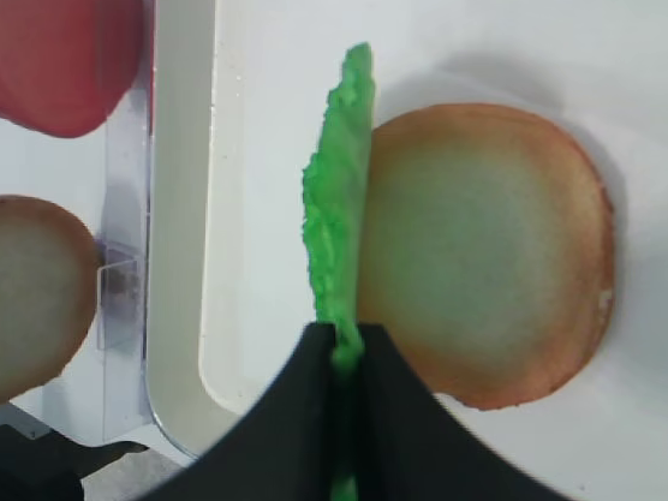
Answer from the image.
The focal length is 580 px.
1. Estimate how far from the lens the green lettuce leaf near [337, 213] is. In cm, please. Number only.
11
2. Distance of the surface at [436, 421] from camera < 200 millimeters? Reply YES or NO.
YES
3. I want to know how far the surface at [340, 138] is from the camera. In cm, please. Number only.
11
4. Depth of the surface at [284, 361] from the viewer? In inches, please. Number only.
10
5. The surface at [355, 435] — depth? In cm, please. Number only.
11
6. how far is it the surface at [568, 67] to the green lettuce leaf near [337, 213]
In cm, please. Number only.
11
